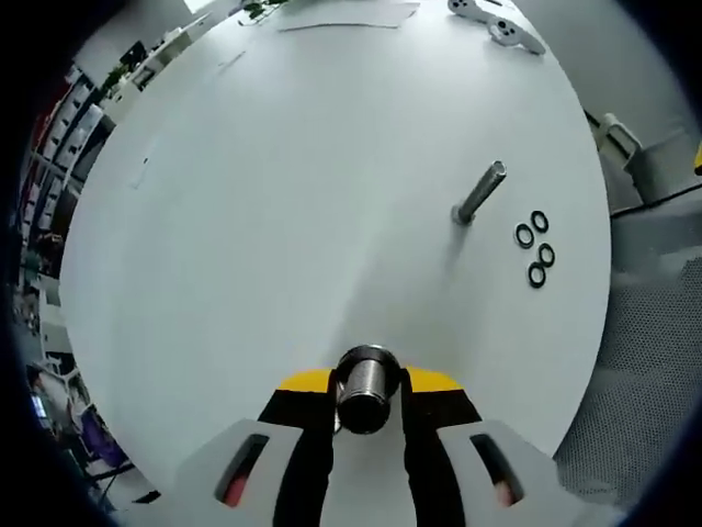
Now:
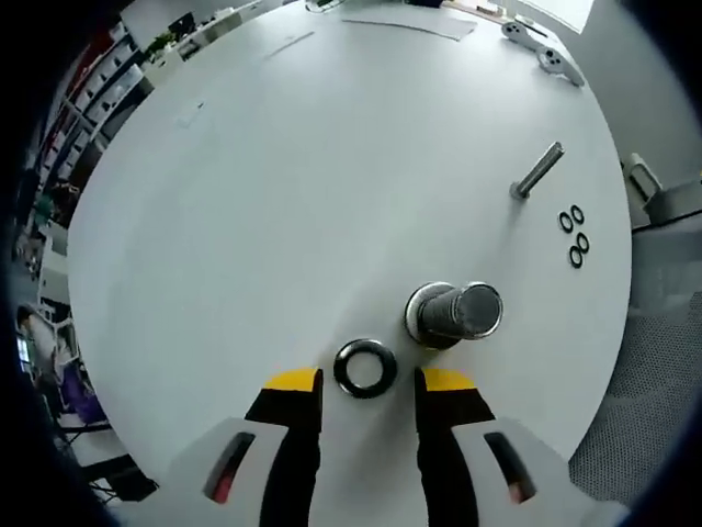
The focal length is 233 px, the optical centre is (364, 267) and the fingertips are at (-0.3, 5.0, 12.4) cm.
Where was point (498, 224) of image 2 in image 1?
[441, 256]
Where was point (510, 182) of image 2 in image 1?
[451, 205]
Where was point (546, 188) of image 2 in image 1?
[499, 200]
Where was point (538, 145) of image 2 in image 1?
[495, 138]
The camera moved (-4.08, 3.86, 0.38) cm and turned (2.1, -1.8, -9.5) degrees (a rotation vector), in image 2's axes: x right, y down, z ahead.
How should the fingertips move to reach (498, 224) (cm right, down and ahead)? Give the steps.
In image 1: (441, 256)
Lens distortion: too large to triangulate
Estimated depth ≈ 14.3 cm
Right of the camera ≈ 9.5 cm
Down from the camera ≈ -3.0 cm
From the fingertips = (right, down, depth) - fingertips = (9.5, -3.0, 14.3) - (-0.3, 5.0, 12.4) = (9.8, -8.0, 1.9) cm
Between the fingers? no
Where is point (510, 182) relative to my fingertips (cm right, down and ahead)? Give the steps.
In image 1: (451, 205)
Lens distortion: too large to triangulate
Estimated depth ≈ 15.1 cm
Right of the camera ≈ 11.8 cm
Down from the camera ≈ -6.8 cm
From the fingertips = (right, down, depth) - fingertips = (11.8, -6.8, 15.1) - (-0.3, 5.0, 12.4) = (12.1, -11.8, 2.7) cm
Between the fingers? no
